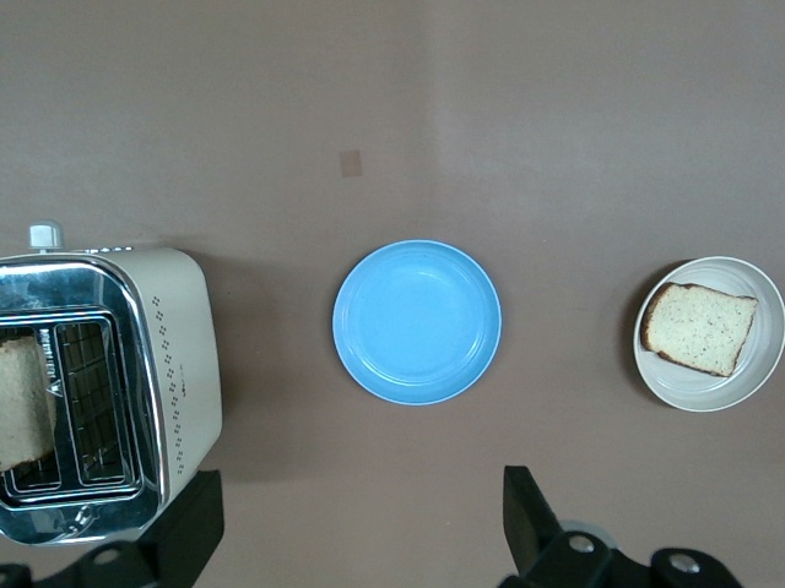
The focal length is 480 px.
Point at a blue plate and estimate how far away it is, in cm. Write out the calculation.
Location: (418, 309)
Edge pixels: (333, 322), (501, 322)
Apparent size = 501 − 333 = 168 px
Actual size ≈ 20.0 cm
Depth = focal length × actual size ÷ apparent size = 480 × 20.0 ÷ 168 = 57.1 cm
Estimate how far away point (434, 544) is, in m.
0.63
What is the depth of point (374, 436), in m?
0.60
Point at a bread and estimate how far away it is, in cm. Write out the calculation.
Location: (696, 325)
Edge pixels: (686, 365), (706, 287)
Apparent size = √((706 − 686)² + (365 − 287)²) = 81 px
Actual size ≈ 10.1 cm
Depth = focal length × actual size ÷ apparent size = 480 × 10.1 ÷ 81 = 59.9 cm
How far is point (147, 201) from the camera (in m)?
0.54
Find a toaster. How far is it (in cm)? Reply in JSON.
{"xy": [118, 319], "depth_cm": 38.2}
